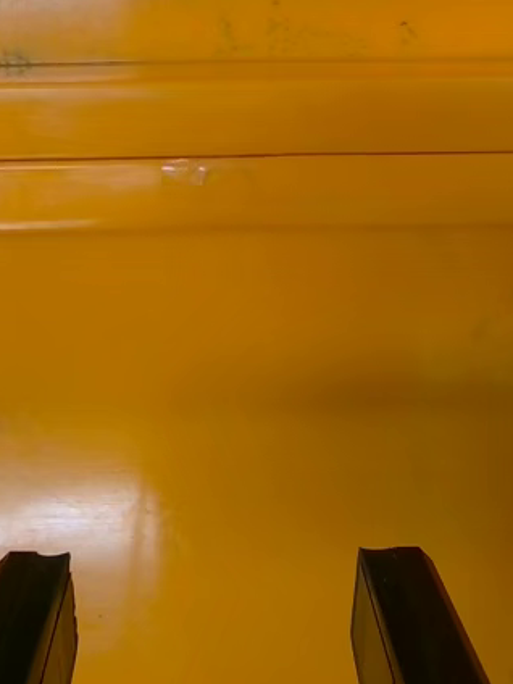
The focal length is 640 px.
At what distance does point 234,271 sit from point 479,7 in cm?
10.7

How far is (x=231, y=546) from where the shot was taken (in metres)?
0.248

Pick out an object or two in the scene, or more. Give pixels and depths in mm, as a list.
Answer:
- adjoining bin rims [237,152]: 127 mm
- bare bin floor [237,387]: 221 mm

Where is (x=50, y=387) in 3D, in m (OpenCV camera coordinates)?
(-0.070, 0.016, 0.216)

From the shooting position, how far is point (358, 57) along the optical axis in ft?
0.593

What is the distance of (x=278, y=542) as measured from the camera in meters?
0.249

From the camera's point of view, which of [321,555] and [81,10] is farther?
[321,555]

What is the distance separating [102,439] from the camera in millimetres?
226

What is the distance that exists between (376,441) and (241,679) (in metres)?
0.123

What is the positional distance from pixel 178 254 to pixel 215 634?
15.9 cm

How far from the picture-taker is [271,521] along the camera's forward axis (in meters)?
0.245

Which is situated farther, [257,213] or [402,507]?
[402,507]

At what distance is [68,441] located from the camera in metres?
0.225

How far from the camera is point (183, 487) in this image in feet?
0.775

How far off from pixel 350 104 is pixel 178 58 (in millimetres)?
75

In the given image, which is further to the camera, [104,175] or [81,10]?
[81,10]

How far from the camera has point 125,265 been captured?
0.658ft

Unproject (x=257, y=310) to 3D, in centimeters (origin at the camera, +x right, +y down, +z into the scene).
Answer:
(0.0, -1.1, 21.0)
